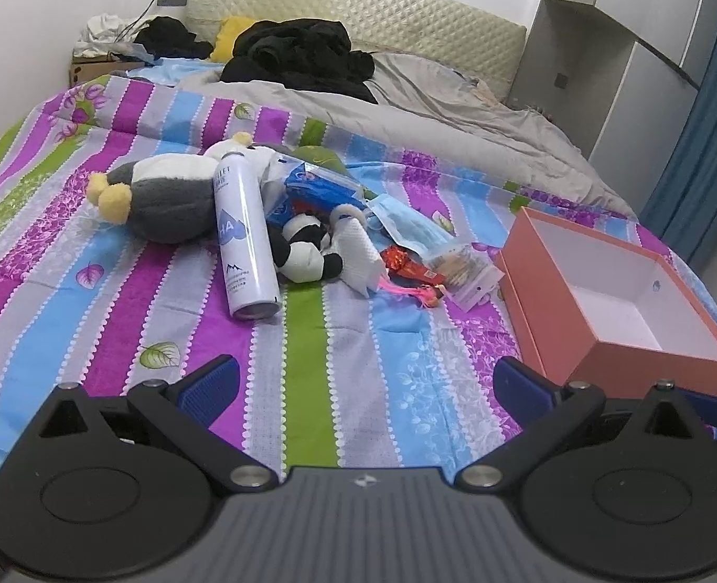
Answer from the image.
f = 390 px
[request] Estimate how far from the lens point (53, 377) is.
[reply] Its depth is about 29.6 cm.
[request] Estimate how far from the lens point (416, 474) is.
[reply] Its depth is about 6.2 cm.
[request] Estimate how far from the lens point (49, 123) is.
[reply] Its depth is about 61.8 cm.
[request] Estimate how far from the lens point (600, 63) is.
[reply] Its depth is about 168.0 cm.
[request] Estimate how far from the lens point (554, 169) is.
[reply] Its depth is about 101.6 cm.
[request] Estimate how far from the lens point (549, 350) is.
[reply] Its depth is about 42.2 cm.
